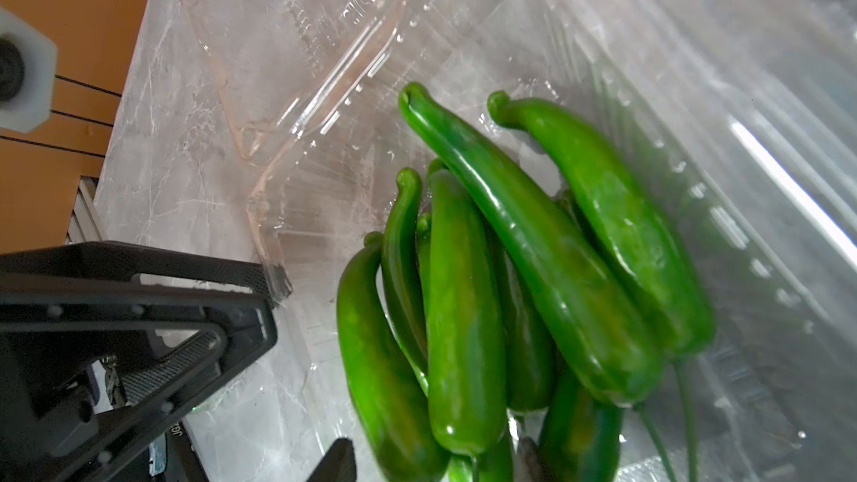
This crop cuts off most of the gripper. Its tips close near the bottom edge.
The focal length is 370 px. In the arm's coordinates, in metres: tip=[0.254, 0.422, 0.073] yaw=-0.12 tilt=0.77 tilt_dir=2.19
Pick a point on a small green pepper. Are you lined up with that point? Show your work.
Small green pepper: at (645, 256)
Where the gripper would land if lowered straight down: (442, 454)
Gap right in the picture ~ 0.046 m
Gap up in the picture ~ 0.049 m
Picture right, in the arm's axes = (cos(yaw), sin(yaw)) = (cos(-0.12), sin(-0.12)) = (0.993, -0.120)
Picture up, in the arm's axes = (-sin(yaw), cos(yaw)) = (0.120, 0.993)
Move = gap right * picture right + gap up * picture up = 0.046 * (0.993, -0.120) + 0.049 * (0.120, 0.993) = (0.052, 0.043) m
Goal = tip + move = (0.254, 0.422) + (0.052, 0.043) = (0.306, 0.465) m
Length of the move = sqrt(0.052**2 + 0.043**2) = 0.067 m
Lined up (within 0.02 m)? 0.067 >= 0.02, so no
